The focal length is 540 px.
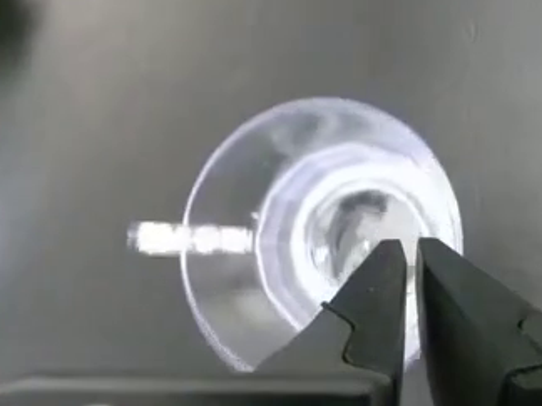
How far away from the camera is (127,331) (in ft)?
0.81

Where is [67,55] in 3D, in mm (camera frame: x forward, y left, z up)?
(272, 96, 71)

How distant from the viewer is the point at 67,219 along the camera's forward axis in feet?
0.86

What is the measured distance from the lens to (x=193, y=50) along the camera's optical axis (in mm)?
248

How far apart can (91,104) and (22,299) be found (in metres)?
0.09

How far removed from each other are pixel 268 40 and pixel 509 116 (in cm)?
10.7

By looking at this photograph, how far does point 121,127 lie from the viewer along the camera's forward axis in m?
0.26

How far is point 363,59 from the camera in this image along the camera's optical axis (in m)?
0.22

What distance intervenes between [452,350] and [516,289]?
0.430 feet

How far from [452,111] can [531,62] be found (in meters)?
0.04

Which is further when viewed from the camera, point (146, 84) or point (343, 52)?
point (146, 84)

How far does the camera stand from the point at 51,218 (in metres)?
0.27

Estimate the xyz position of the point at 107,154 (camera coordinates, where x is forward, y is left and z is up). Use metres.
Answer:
(0.259, 0.073, 0.022)

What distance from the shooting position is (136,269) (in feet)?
0.81

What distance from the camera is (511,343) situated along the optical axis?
6.2 centimetres

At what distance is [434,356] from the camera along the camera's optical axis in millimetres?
89

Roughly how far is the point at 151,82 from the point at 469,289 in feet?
0.68

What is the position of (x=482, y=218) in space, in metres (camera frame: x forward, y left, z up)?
(0.197, -0.080, -0.006)

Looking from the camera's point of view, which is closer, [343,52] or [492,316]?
[492,316]

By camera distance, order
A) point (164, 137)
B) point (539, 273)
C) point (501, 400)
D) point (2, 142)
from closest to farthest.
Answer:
point (501, 400) → point (539, 273) → point (164, 137) → point (2, 142)

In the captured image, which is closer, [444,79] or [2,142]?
[444,79]

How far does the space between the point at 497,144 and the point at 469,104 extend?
0.064 ft

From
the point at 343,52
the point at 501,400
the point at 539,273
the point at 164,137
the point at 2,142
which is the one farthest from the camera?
the point at 2,142
